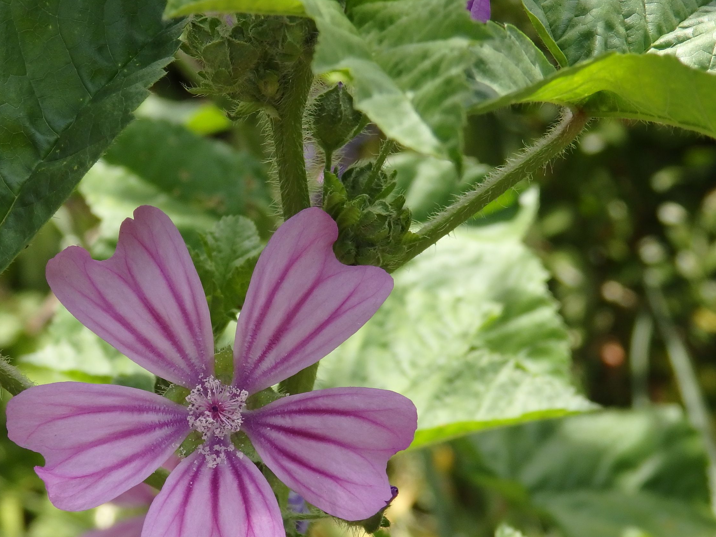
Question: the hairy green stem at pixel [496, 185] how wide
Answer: 0.2 centimeters

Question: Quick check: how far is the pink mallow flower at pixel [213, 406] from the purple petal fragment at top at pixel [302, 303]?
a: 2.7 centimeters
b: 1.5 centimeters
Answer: b

